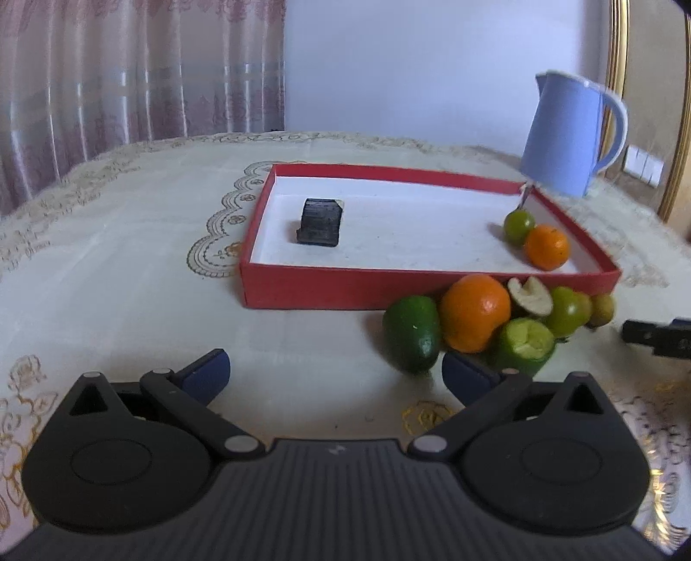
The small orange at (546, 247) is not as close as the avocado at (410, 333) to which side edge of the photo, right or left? Left
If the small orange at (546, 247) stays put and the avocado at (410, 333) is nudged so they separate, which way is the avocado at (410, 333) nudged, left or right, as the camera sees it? Left
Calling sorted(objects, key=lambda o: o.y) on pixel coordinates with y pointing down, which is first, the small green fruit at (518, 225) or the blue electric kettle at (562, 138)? The blue electric kettle
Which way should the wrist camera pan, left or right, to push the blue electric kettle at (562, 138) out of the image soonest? Left
